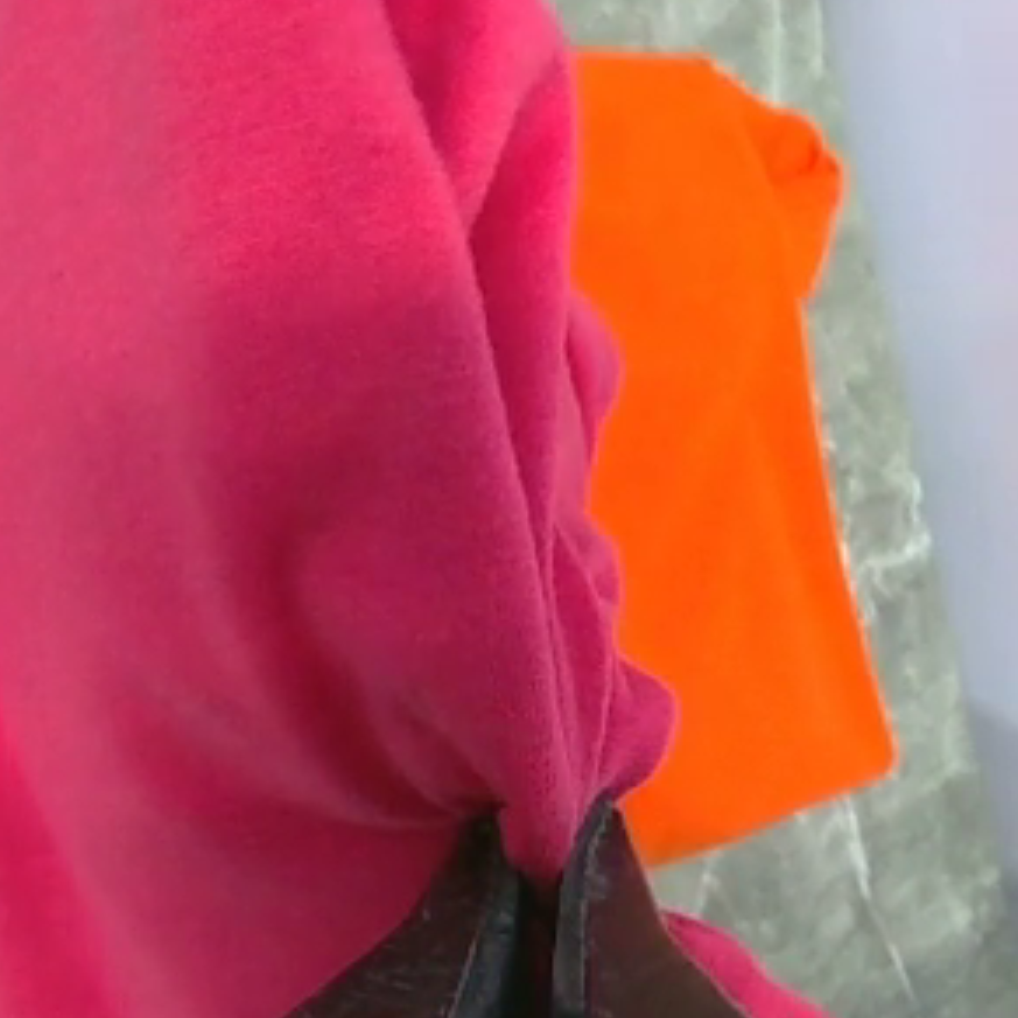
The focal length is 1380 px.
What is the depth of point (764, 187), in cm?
36.3
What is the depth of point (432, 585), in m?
0.14
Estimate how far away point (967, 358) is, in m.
0.44
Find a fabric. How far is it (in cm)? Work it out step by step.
Position in the image: (704, 187)
Opposite edges: (692, 62), (759, 828)
Size in pixels = √((759 − 692)² + (828 − 62)²) = 769 px
True size ≈ 20.0 cm
Distance from the camera = focal length × true size / size in pixels = 1380 × 20.0 / 769 = 35.9 cm
